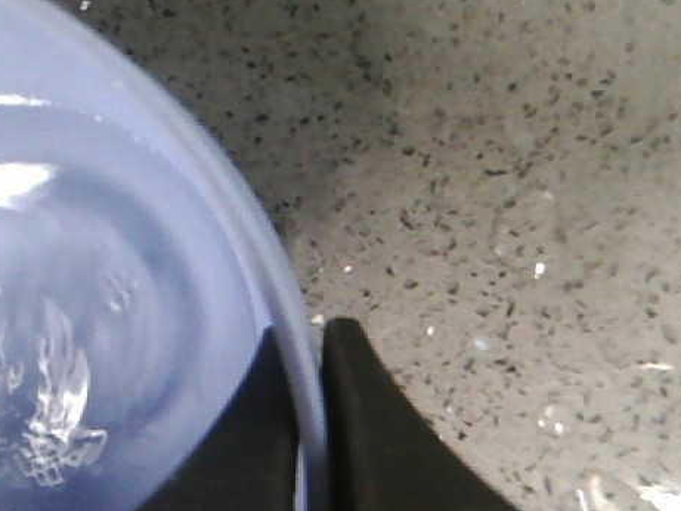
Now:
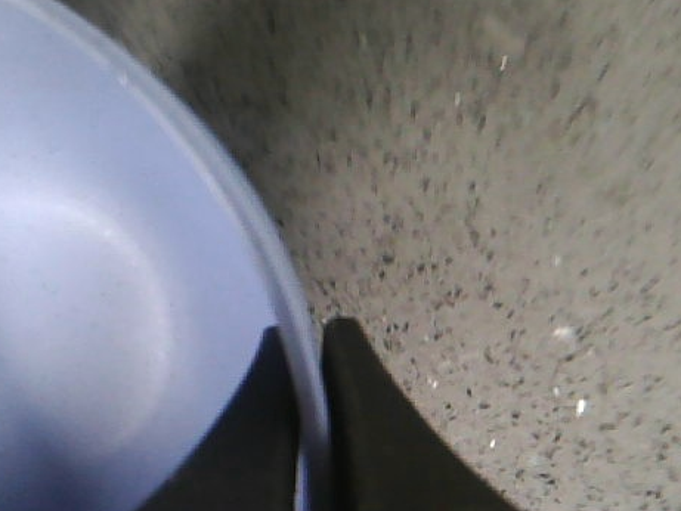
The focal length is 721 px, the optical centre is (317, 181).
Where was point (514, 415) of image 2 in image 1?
[451, 291]
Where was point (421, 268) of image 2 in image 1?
[304, 122]
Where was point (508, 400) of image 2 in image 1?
[440, 272]
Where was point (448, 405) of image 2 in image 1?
[364, 292]
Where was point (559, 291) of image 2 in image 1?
[484, 119]
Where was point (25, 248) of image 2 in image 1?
out of view
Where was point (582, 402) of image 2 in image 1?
[538, 260]
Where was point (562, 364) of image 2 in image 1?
[502, 213]
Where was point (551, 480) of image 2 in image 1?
[511, 367]
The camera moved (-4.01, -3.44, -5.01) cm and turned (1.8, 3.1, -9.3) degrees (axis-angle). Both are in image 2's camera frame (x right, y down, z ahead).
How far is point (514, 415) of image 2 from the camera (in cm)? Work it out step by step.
In image 1: (451, 291)
Lens distortion: small
With the camera's turn undone = (451, 291) rotated by (-1.8, -3.1, 9.3) degrees = (391, 330)
Disparity in x = 391 - 514 = -123 px
Pixels from centre = 391 - 317 = 74 px
Depth = (focal length × move right - pixels from centre × move ahead) / disparity = (721 × (-4.01) - 74 × (-5.01)) / (-123) = (-2891.21 - (-370.74)) / (-123) = -2520.47 / (-123) = 20.5 cm
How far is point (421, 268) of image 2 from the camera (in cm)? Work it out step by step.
In image 1: (304, 122)
Lens distortion: small
With the camera's turn undone = (304, 122) rotated by (-1.8, -3.1, 9.3) degrees = (273, 140)
Disparity in x = 273 - 421 = -148 px
Pixels from centre = 273 - 317 = -44 px
Depth = (focal length × move right - pixels from centre × move ahead) / disparity = (721 × (-4.01) - (-44) × (-5.01)) / (-148) = (-2891.21 - 220.44) / (-148) = -3111.65 / (-148) = 21.0 cm
